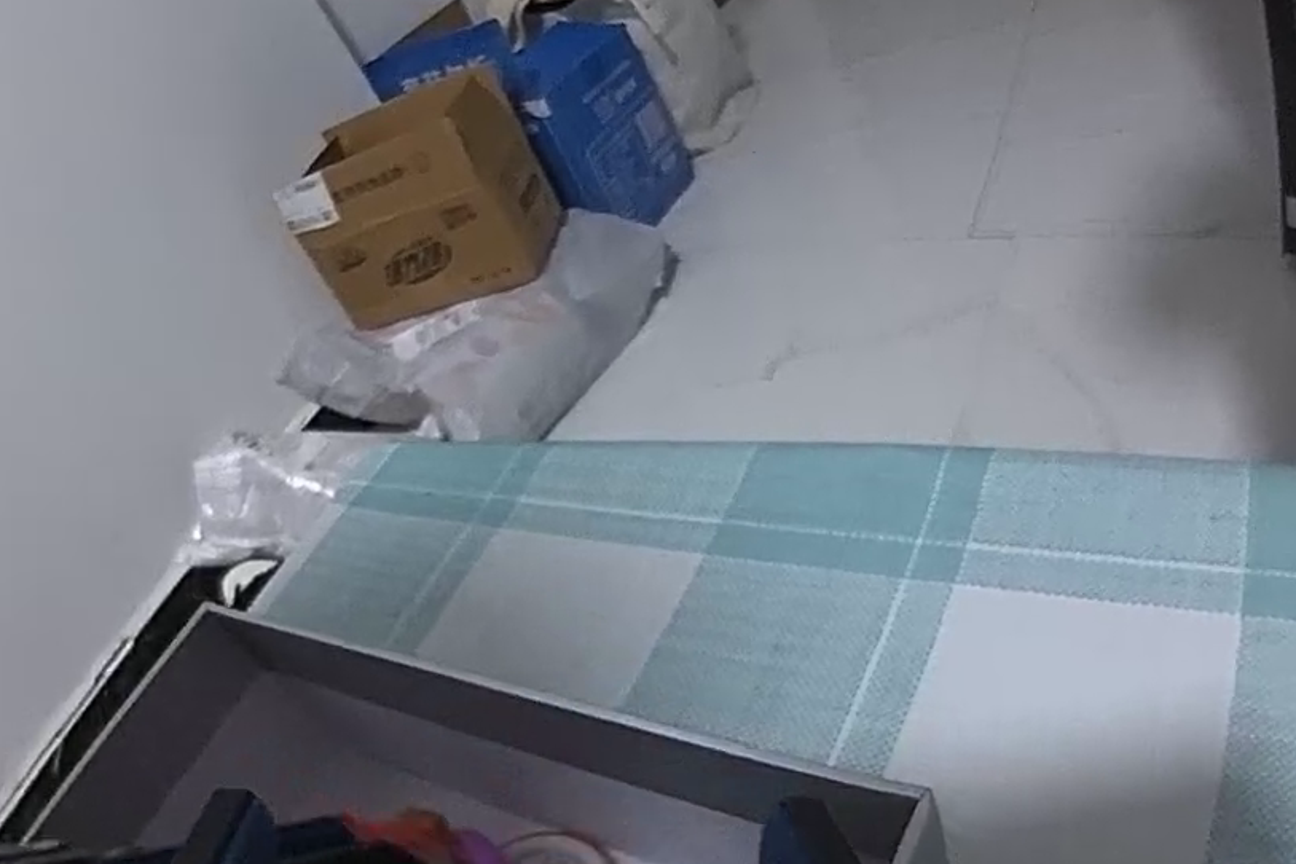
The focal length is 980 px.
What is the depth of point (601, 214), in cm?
120.9
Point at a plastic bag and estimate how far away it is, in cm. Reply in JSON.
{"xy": [499, 364], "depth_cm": 104.2}
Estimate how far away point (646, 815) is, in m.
0.179
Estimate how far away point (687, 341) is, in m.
1.117
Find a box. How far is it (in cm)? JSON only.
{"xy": [420, 206], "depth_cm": 105.4}
